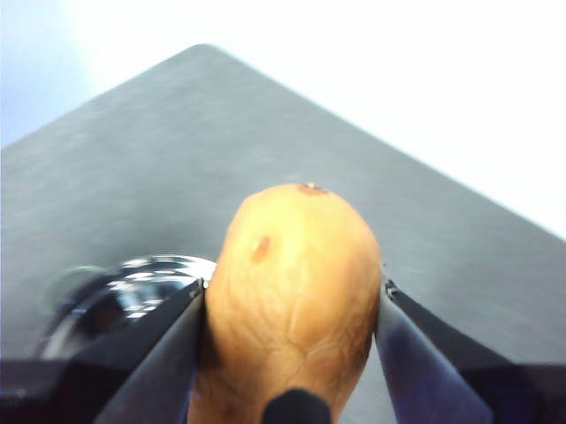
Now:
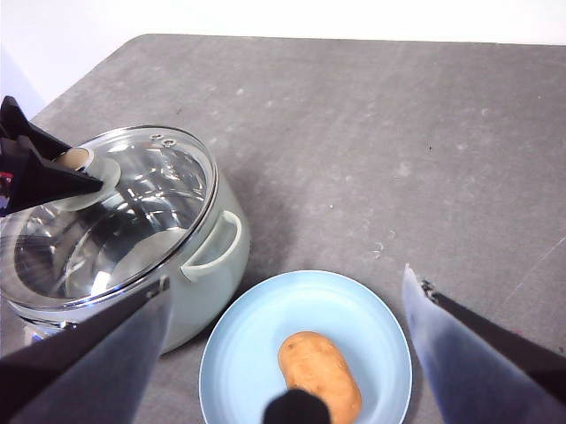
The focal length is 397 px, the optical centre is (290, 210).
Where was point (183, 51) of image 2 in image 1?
[249, 93]
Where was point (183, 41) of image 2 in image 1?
[251, 79]
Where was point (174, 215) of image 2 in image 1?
hidden
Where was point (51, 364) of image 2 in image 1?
on the gripper
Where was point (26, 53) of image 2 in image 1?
out of view
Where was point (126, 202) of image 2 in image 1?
hidden
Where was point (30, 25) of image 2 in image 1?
out of view
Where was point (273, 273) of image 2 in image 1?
out of view
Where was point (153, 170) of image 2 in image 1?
hidden
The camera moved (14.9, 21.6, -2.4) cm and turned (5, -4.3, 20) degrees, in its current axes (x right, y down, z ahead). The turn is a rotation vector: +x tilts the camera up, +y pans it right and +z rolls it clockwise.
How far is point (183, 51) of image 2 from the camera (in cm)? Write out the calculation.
Match in image 1: (249, 93)
Lens distortion: small
With the camera's turn undone = (249, 93) rotated by (-5, 4.3, -20) degrees = (248, 145)
Shift in y = 145 − 51 = 94 px
Pixels from centre = 145 − 210 = -65 px
Depth = (focal length × move down − pixels from centre × move ahead) / shift = (397 × 21.6 − (-65) × (-2.4)) / 94 = (8575.2 − 156) / 94 = 8419.2 / 94 = 89.6 cm
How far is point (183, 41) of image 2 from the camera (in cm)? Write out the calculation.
Match in image 1: (251, 79)
Lens distortion: small
With the camera's turn undone = (251, 79) rotated by (-5, 4.3, -20) degrees = (246, 132)
Shift in y = 132 − 41 = 91 px
Pixels from centre = 132 − 210 = -78 px
Depth = (focal length × move down − pixels from centre × move ahead) / shift = (397 × 21.6 − (-78) × (-2.4)) / 91 = (8575.2 − 187.2) / 91 = 8388 / 91 = 92.2 cm
